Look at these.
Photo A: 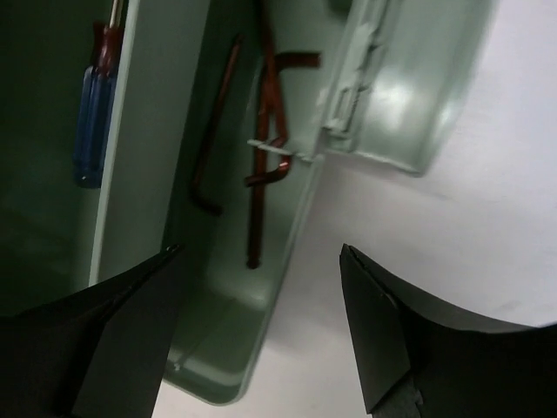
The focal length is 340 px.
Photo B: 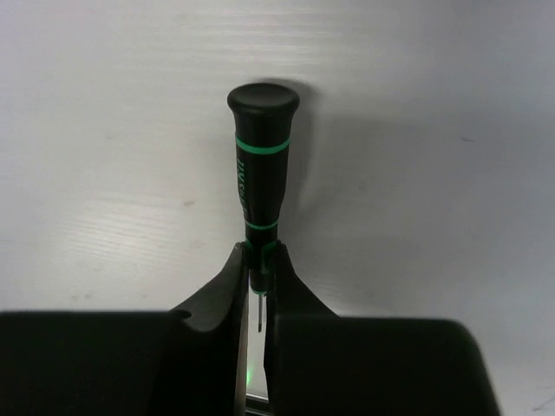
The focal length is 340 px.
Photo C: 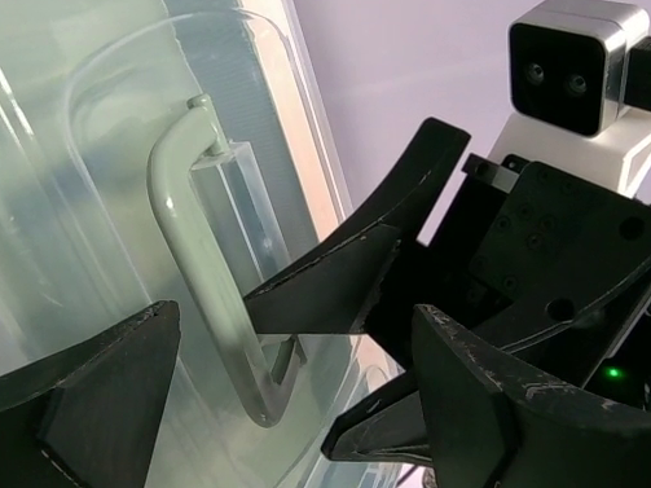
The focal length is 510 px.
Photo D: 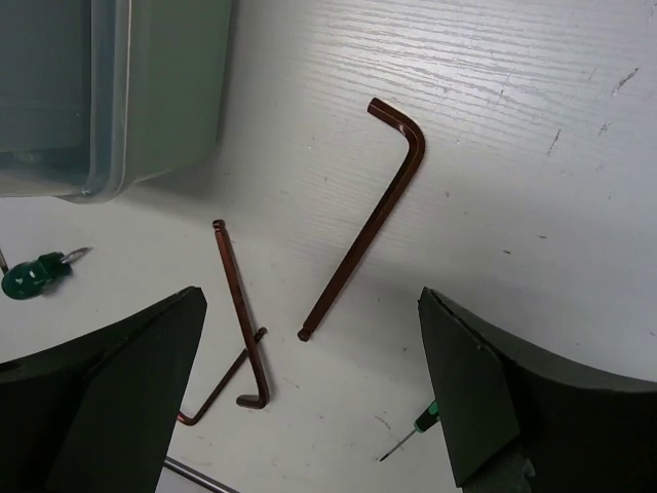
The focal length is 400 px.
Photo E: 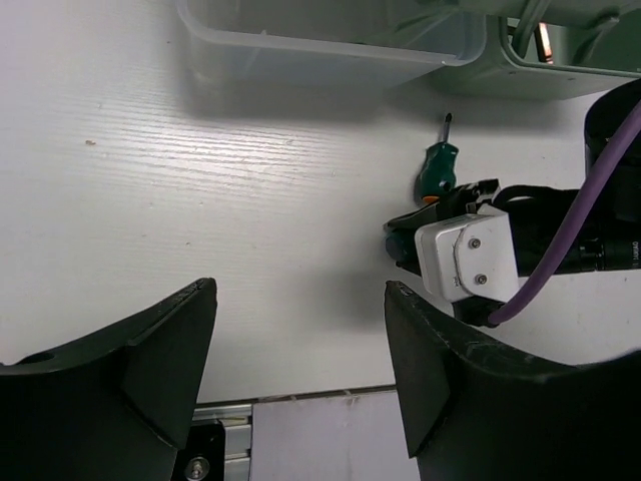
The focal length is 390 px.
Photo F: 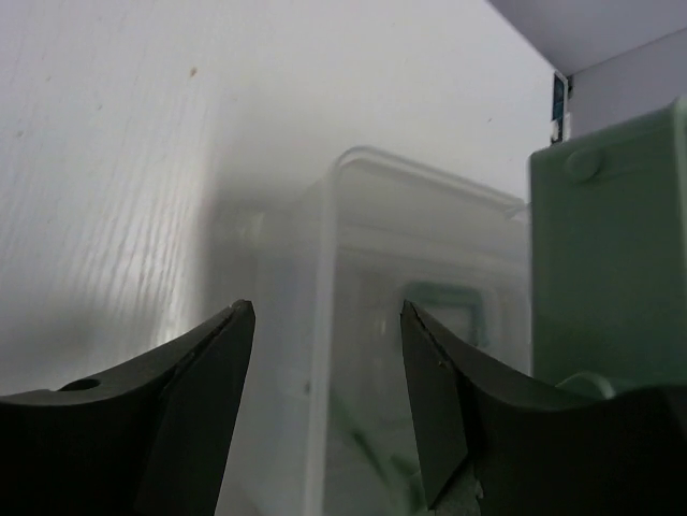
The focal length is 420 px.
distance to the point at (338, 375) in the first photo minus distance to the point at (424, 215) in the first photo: 4.4 cm.
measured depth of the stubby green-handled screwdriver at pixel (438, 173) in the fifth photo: 37.0 cm.
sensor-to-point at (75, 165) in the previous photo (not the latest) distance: 29.2 cm.
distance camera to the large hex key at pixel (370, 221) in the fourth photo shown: 27.1 cm.
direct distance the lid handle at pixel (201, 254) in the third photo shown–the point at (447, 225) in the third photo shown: 11.3 cm.
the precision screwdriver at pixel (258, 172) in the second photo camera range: 10.4 cm.
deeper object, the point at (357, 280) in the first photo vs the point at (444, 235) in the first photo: The point at (444, 235) in the first photo.
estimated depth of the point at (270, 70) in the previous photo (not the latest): 30.1 cm.
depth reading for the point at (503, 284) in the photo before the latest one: 21.0 cm.
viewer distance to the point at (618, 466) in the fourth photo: 5.4 cm.
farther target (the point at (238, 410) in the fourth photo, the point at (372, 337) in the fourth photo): The point at (238, 410) in the fourth photo.
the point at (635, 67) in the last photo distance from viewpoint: 56.4 cm.
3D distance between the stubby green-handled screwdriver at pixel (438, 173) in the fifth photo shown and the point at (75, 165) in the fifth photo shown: 30.6 cm.
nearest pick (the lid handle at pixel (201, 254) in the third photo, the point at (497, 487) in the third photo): The point at (497, 487) in the third photo.
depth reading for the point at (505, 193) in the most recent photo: 47.8 cm.
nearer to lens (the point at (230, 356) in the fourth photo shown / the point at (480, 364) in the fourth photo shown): The point at (480, 364) in the fourth photo shown.
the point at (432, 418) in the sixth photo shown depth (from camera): 9.8 cm.
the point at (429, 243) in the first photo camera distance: 26.6 cm.
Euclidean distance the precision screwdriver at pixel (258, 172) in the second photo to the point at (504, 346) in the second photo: 16.2 cm.
